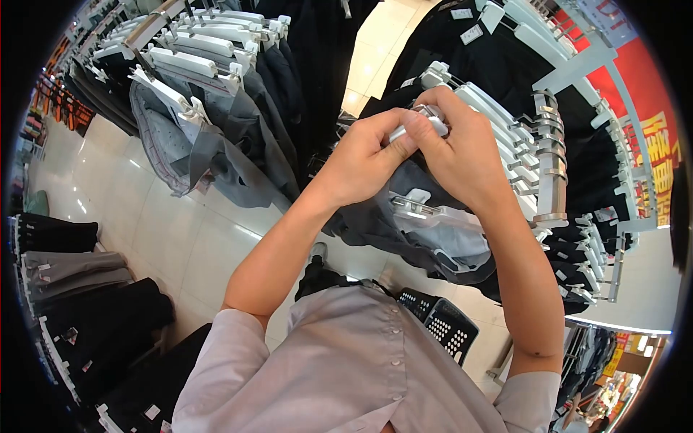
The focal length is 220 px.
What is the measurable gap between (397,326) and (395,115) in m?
0.310

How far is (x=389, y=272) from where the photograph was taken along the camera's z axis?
55.13 inches

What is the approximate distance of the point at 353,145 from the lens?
18.7cm

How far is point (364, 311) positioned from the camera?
1.196 feet

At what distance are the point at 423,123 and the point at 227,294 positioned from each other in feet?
0.988

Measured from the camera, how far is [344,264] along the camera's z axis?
1.503 m

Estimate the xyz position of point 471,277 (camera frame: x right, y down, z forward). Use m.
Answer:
(0.250, 0.122, 0.387)

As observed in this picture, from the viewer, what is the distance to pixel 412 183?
8.88 inches

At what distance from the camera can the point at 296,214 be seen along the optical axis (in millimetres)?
216

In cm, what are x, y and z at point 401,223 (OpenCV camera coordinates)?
(10.0, 1.1, 41.0)

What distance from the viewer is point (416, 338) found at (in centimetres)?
29.3

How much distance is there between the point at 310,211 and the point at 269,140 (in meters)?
0.229

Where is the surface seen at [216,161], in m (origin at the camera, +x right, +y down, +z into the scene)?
(-0.246, -0.105, 0.354)

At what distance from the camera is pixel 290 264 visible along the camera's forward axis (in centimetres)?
24.2

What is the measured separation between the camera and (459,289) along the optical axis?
4.773 ft
